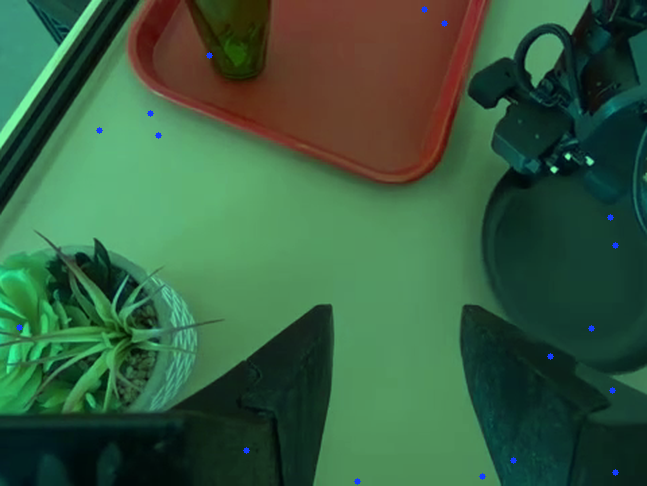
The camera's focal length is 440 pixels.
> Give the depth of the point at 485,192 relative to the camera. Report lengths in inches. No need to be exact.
It's 19 in away.
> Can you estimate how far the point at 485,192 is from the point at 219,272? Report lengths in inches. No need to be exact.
roughly 12 in
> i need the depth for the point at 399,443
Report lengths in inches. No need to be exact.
About 17 in.
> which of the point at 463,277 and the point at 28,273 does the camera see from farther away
The farther one is the point at 463,277.
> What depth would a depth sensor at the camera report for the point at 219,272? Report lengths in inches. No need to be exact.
About 17 in.
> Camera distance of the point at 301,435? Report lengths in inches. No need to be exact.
The depth is 3 in.
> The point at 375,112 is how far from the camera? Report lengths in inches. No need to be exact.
20 in or so.
